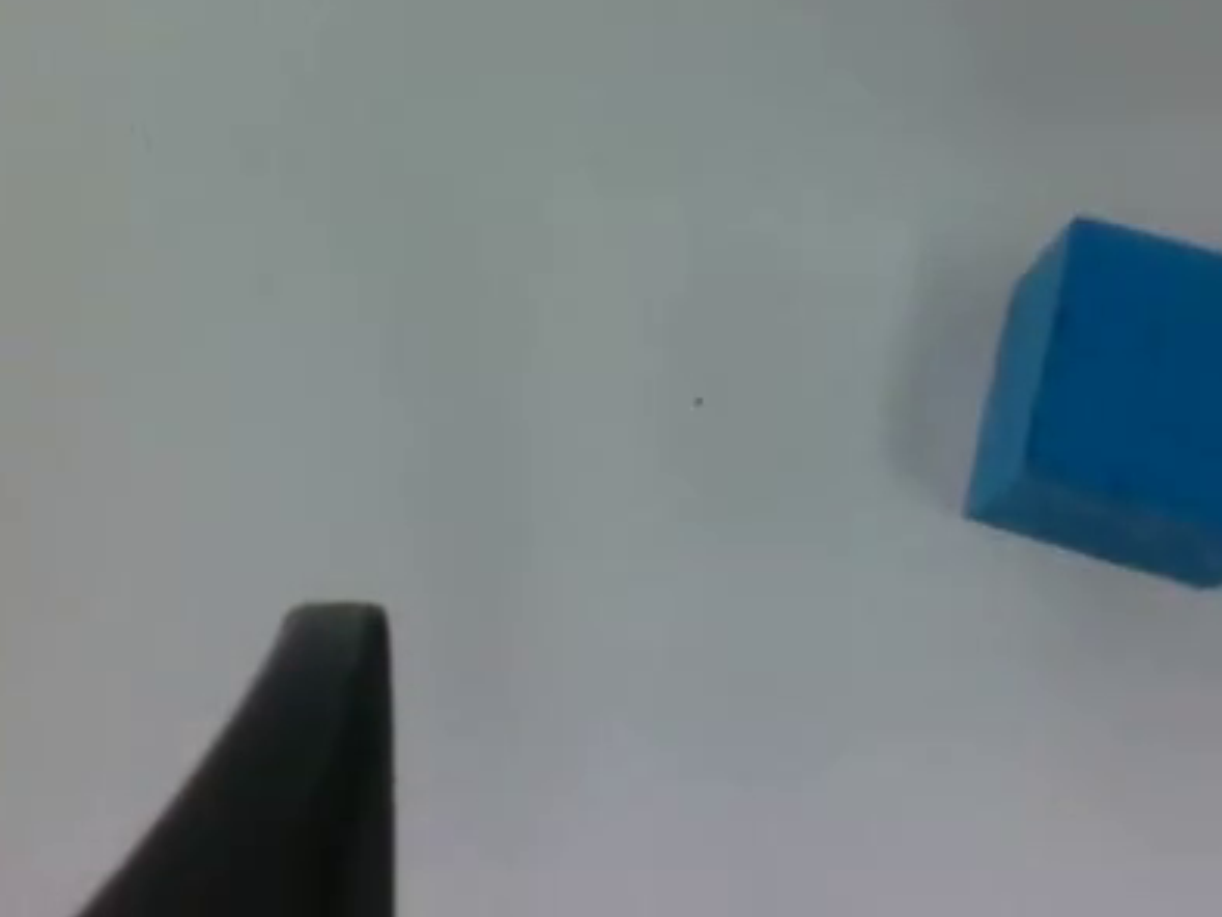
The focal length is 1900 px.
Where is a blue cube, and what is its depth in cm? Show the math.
Location: (1164, 368)
Opposite edges: (1118, 561), (1203, 249)
Apparent span = sqrt((1203 - 1118)^2 + (561 - 249)^2) = 323 px
Actual span ≈ 6.3 cm
Distance = focal length * actual span / apparent span = 1900 * 6.3 / 323 = 37.1 cm
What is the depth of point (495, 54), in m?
0.424
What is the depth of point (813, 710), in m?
0.375
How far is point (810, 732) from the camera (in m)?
0.373
